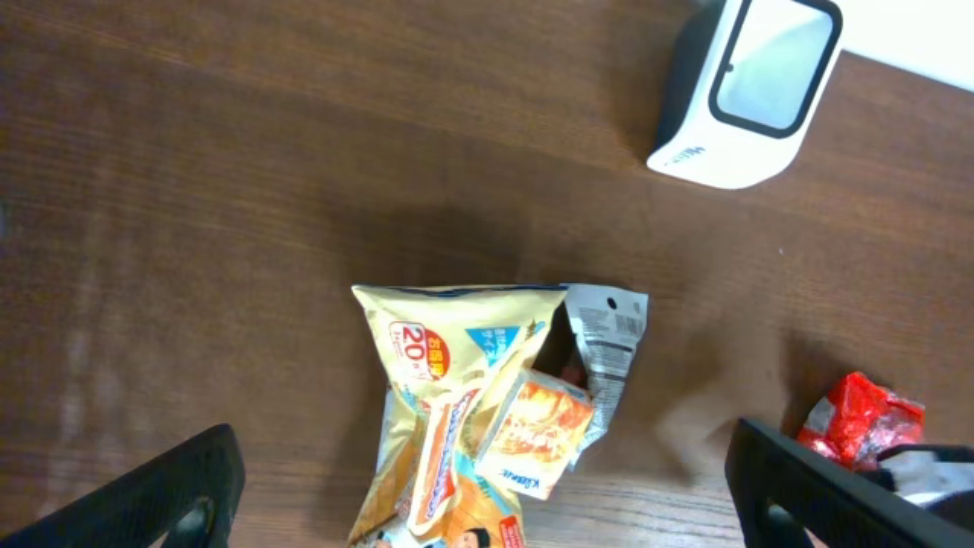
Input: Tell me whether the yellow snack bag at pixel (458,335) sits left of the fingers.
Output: Yes.
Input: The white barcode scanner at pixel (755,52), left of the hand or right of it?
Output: right
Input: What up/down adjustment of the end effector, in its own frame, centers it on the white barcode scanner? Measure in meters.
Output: up 0.062
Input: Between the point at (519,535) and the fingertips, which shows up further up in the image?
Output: The fingertips.
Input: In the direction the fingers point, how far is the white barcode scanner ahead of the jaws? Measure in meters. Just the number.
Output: 0.276
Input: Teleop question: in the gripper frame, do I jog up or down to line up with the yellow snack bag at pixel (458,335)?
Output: down
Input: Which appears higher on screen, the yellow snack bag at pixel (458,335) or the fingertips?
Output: The yellow snack bag at pixel (458,335).
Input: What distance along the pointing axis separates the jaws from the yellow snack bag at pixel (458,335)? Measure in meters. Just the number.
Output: 0.170
